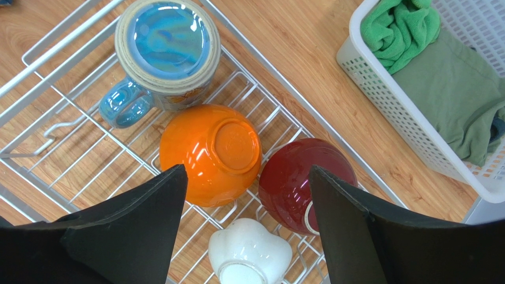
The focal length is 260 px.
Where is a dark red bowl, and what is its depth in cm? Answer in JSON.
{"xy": [296, 181], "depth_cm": 26.3}
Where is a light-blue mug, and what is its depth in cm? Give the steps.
Pixel: (163, 47)
Opposite edges: (117, 57), (213, 76)
Span in pixels = sqrt((213 - 117)**2 + (76 - 57)**2) = 98 px
Physical span ~ 7.5 cm
Distance from the camera = focal length * physical span / span in pixels = 260 * 7.5 / 98 = 19.9 cm
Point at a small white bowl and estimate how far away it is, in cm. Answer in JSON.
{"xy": [249, 251], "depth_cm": 26.4}
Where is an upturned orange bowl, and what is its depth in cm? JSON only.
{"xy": [208, 151], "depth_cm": 23.5}
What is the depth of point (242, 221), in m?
0.281
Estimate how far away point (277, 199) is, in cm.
27.3
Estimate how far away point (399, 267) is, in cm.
6.1
